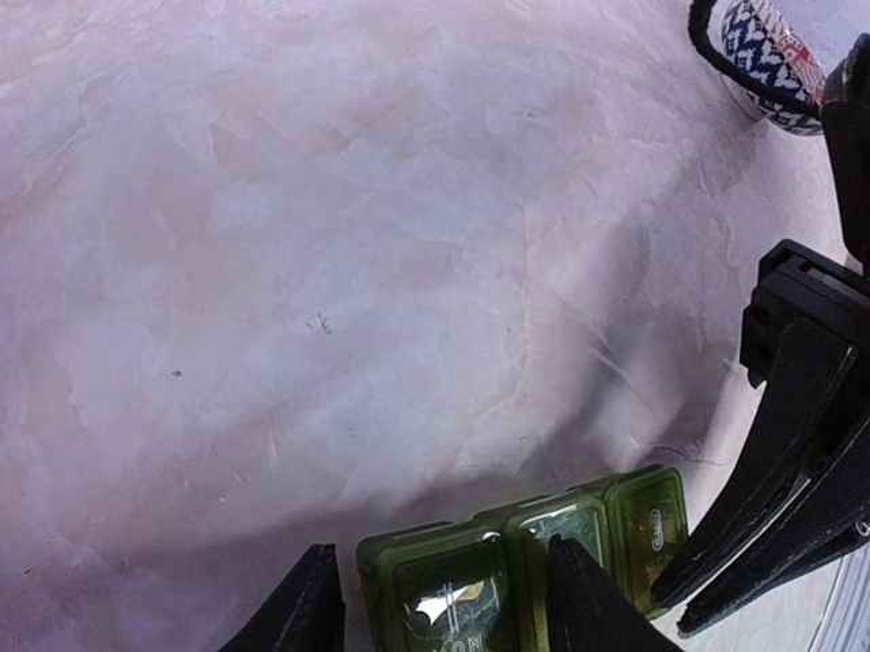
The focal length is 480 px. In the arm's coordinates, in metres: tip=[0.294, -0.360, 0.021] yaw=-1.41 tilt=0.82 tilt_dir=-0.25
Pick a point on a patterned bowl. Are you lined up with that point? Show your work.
Patterned bowl: at (759, 41)
Spot straight below the gripper: (442, 563)
Offset right in the picture ≈ 0.191 m
Offset up in the picture ≈ 0.232 m
Picture right, in the arm's axes = (cos(yaw), sin(yaw)) = (cos(-1.41), sin(-1.41)) = (0.160, -0.987)
Picture up, in the arm's axes = (-sin(yaw), cos(yaw)) = (0.987, 0.160)
Move = offset right * picture right + offset up * picture up = 0.191 * (0.160, -0.987) + 0.232 * (0.987, 0.160) = (0.260, -0.151) m
Target = tip + move = (0.294, -0.360) + (0.260, -0.151) = (0.554, -0.511) m
Length of the move = sqrt(0.260^2 + (-0.151)^2) = 0.301 m
Lined up (within 0.02 m)? 0.301 >= 0.02, so no
